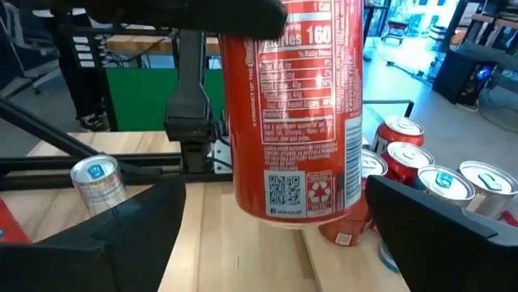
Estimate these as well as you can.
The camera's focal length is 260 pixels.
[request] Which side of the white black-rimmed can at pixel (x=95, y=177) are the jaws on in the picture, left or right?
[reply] right
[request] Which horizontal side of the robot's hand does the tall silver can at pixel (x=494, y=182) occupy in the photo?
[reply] right
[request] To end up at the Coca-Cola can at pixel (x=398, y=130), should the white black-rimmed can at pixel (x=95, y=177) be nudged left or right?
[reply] right
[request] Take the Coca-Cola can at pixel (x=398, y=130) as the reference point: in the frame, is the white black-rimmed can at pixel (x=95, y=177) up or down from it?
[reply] down
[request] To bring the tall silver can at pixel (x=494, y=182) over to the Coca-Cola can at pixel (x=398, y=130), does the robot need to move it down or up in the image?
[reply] up
